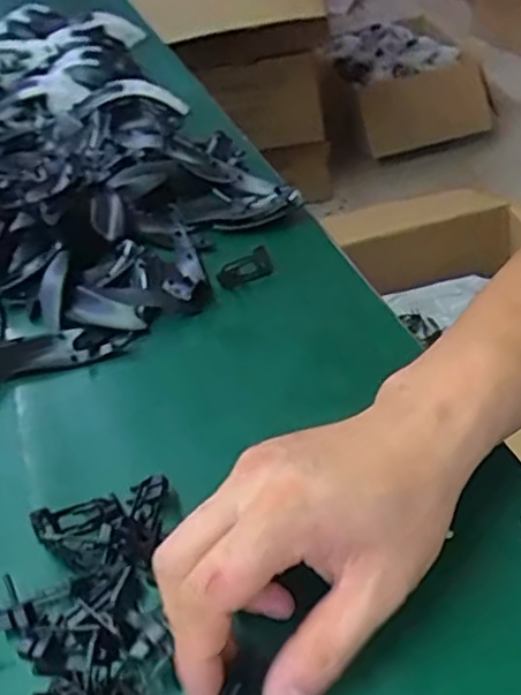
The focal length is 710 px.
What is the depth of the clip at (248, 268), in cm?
52.1
